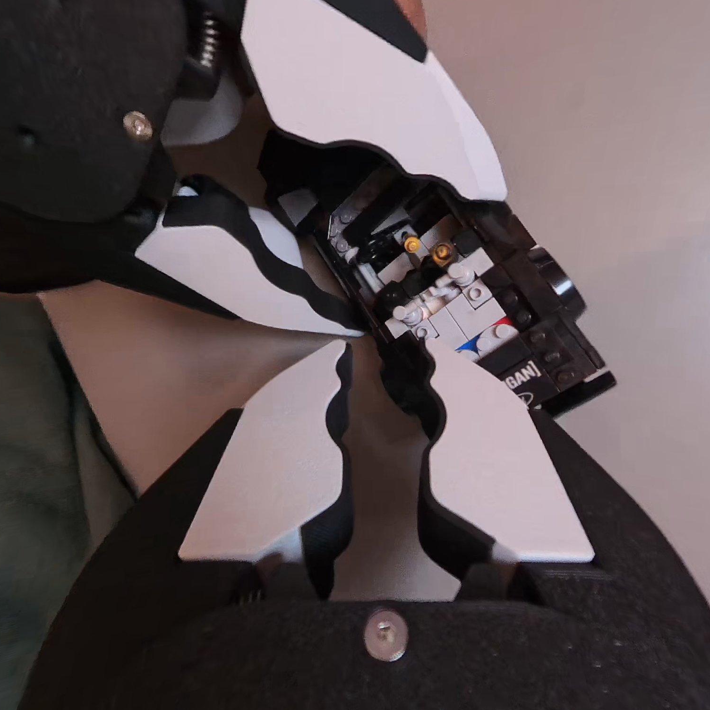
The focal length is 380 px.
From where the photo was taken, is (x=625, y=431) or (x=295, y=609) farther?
(x=625, y=431)

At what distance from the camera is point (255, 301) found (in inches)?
5.65

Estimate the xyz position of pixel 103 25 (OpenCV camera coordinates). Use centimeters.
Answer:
(-4.8, -6.4, 8.0)

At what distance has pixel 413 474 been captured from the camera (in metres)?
0.179

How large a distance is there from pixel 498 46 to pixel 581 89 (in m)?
0.037

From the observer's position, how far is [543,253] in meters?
0.124

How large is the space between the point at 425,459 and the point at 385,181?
0.364 feet

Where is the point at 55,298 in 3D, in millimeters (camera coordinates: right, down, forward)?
(-212, -40, 296)

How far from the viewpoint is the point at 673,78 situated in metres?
0.123

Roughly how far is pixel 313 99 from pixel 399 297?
70 mm

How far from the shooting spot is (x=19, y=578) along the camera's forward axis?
0.214 metres

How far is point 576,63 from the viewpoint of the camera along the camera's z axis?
0.136 metres

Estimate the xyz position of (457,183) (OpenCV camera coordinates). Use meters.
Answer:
(0.032, -0.052, 0.116)

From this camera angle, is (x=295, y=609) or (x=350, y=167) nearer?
(x=295, y=609)

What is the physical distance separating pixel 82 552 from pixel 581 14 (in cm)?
36.3

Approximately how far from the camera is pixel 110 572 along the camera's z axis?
0.206 feet

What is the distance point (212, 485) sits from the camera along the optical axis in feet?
0.251

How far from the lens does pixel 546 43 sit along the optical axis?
14.0 centimetres

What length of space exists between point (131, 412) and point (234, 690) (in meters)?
0.262

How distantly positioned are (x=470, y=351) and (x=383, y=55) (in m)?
0.089
